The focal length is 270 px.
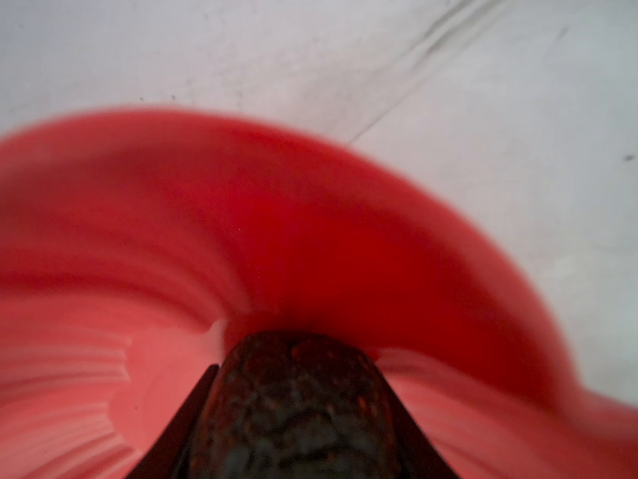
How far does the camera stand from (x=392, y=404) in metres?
0.076

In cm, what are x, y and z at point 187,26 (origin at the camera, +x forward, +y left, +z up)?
(5.9, 3.1, 4.7)

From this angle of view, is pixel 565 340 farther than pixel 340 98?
Yes

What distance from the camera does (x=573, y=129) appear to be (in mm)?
69

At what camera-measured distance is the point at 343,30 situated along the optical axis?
0.060m

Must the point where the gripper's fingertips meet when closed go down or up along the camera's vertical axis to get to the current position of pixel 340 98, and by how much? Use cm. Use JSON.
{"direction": "up", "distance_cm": 8.0}

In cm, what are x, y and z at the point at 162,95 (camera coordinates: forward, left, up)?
(6.4, 4.1, 3.5)

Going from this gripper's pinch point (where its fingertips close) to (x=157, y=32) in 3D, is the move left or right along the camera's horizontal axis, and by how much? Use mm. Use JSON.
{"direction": "left", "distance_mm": 29}

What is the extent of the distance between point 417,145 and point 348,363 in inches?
2.32

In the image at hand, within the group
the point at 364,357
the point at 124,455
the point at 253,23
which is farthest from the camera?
the point at 124,455

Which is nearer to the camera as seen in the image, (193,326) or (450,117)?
(450,117)

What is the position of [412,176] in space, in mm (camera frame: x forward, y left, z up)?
(73, -24, 16)

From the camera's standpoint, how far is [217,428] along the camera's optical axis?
61mm

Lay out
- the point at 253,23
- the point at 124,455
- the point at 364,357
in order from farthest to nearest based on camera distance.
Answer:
the point at 124,455 > the point at 364,357 > the point at 253,23

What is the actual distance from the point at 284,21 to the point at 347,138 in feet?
0.094

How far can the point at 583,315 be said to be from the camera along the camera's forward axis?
0.294 ft

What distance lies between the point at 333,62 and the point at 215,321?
3.19 inches

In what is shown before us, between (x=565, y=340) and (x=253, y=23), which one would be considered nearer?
(x=253, y=23)

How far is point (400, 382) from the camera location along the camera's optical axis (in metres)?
0.096

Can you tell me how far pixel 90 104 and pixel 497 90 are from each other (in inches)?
4.05

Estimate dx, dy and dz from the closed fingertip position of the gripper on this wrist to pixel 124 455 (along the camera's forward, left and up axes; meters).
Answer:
(0.021, 0.080, -0.046)

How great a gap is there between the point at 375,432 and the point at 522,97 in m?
0.080

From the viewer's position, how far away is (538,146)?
70 millimetres

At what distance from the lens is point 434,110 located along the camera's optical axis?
67 millimetres

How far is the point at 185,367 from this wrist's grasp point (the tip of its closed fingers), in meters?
0.042

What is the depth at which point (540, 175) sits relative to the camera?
0.239 ft

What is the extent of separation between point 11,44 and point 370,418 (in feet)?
0.422
